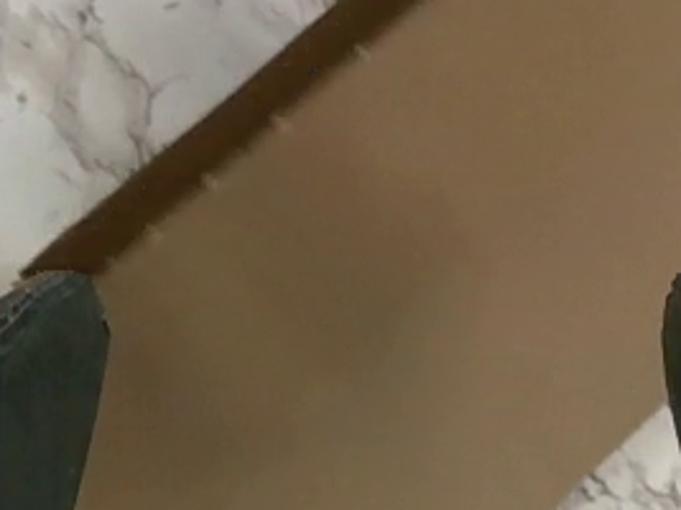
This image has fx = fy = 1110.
Comparing the point at (636, 205) with the point at (493, 422), the object at greater depth is the point at (493, 422).
The camera sees the point at (220, 263) at a depth of 18.6 cm.
Between the point at (618, 126) and the point at (496, 353), the nearer to the camera turns out to be the point at (618, 126).
Ranking the point at (299, 238) and the point at (536, 159) by depth, the farther comes out as the point at (536, 159).
